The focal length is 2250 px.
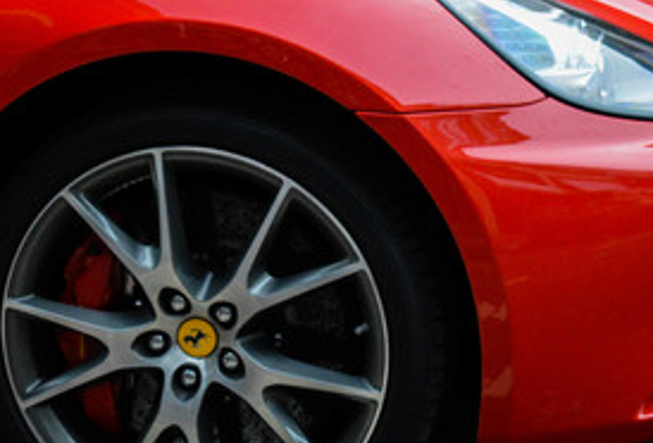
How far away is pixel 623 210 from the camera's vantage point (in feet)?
10.6

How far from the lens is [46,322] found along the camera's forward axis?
352 cm

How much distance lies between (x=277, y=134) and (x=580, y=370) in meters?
0.57

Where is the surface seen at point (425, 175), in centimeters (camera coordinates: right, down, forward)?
(14, -7, 325)

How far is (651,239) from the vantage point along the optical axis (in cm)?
325

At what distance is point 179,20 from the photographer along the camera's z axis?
10.8 feet

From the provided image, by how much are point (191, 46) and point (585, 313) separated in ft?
2.28

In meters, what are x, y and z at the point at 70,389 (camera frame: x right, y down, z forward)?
(-0.40, 0.26, 3.51)

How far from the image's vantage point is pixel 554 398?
3341 mm

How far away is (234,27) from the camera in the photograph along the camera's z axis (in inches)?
130

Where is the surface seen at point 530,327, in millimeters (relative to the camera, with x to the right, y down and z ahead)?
(296, 154, 3278)

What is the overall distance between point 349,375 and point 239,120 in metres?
0.42

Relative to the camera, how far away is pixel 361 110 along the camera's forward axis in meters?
3.26

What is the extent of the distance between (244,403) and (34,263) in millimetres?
390

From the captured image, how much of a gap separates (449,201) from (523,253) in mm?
130

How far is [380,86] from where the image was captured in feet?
10.7

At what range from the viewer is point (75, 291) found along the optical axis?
11.6 ft

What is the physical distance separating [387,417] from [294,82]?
0.52 m
